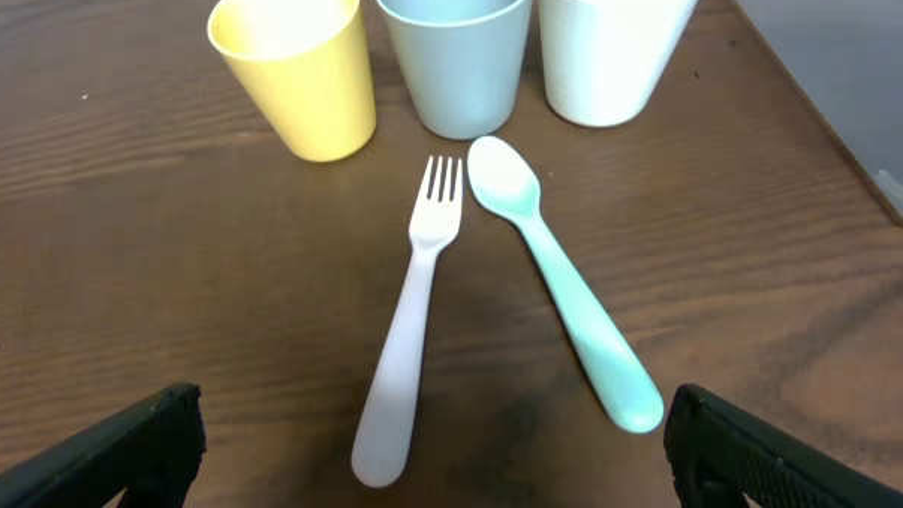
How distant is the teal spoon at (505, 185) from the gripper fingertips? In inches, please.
6.9 inches.

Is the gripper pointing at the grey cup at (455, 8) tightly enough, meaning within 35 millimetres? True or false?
False.

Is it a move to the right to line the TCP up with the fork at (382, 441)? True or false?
False.

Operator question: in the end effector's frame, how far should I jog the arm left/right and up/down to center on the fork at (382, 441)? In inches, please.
0.7 inches left, 3.4 inches down.

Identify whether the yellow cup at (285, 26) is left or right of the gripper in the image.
Left.

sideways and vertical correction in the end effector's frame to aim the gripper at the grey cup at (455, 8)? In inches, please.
0.6 inches right, 2.7 inches up.

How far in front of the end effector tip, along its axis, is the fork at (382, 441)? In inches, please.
2.7 inches.

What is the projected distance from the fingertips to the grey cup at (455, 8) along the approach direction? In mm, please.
233 millimetres.

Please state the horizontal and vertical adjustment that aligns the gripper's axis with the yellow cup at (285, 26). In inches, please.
3.1 inches left, 2.4 inches up.

